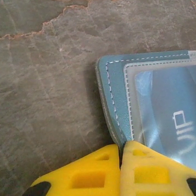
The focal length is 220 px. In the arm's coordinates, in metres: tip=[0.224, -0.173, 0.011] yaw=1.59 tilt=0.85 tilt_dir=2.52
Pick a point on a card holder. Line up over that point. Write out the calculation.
Card holder: at (113, 87)
Going straight down, the gripper lands at: (119, 154)
Error right in the image ≈ -0.006 m
Error up in the image ≈ 0.029 m
Image right, in the arm's axes = (cos(yaw), sin(yaw)) = (cos(1.59), sin(1.59)) = (-0.019, 1.000)
Image up, in the arm's axes = (-sin(yaw), cos(yaw)) = (-1.000, -0.019)
Move = error right · image right + error up · image up = -0.006 · (-0.019, 1.000) + 0.029 · (-1.000, -0.019) = (-0.029, -0.007) m
New position = tip + move = (0.224, -0.173) + (-0.029, -0.007) = (0.195, -0.180) m
Length of the move = √((-0.029)² + (-0.007)²) = 0.030 m
Already lined up (within 0.02 m)? 0.030 ≥ 0.02, so no
